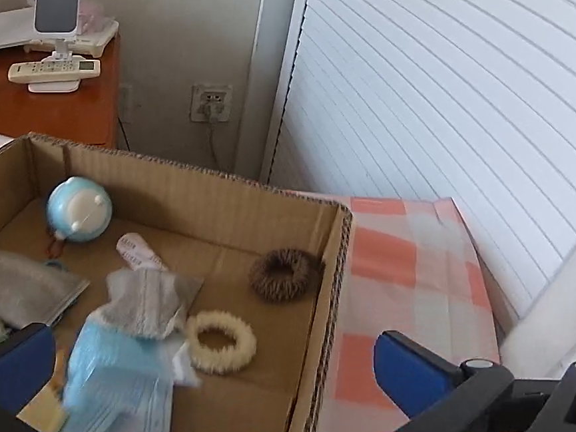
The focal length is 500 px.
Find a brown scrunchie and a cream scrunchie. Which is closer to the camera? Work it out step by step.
Brown scrunchie: pixel (283, 271), depth ~ 34.6 cm
Cream scrunchie: pixel (227, 359), depth ~ 28.8 cm
Comparison: 28.8 < 34.6
Answer: cream scrunchie
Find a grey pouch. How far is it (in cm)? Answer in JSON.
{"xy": [12, 287], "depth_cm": 28.8}
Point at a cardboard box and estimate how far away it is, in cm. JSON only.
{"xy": [208, 223], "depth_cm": 36.3}
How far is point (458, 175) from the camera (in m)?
0.459
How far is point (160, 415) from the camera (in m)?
0.248
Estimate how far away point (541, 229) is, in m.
0.348
